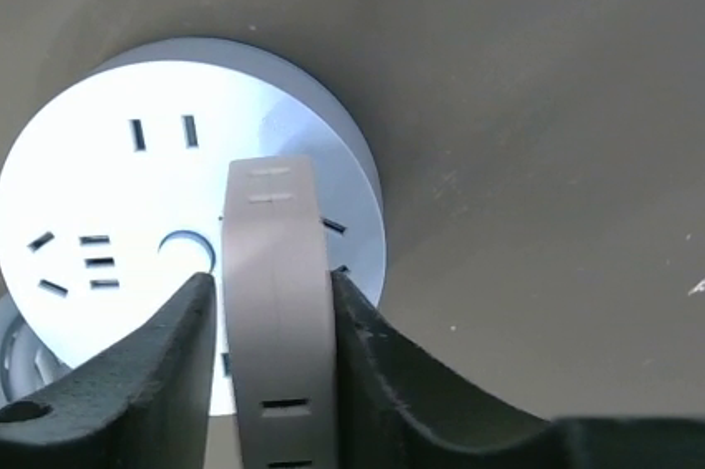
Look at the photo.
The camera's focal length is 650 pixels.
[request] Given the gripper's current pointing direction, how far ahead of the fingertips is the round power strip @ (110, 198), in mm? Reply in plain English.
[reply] Along where the gripper points, the separation between its tips and the round power strip @ (110, 198) is 21mm.
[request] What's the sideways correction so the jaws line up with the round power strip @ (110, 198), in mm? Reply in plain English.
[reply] To be in line with the round power strip @ (110, 198), the fingertips should slide 39mm left.
